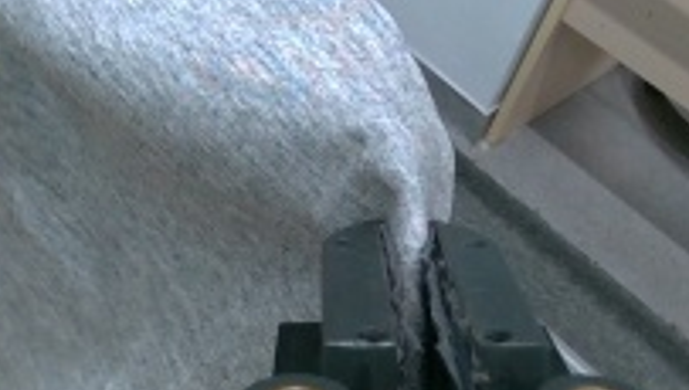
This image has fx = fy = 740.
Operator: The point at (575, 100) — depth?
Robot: Around 173.8 cm.
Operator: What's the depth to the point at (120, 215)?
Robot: Roughly 14.2 cm.
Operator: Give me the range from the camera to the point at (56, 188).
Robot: 15.1 cm from the camera.
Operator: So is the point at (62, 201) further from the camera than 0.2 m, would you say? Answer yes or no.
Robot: No
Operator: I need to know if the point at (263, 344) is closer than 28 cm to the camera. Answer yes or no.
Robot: Yes
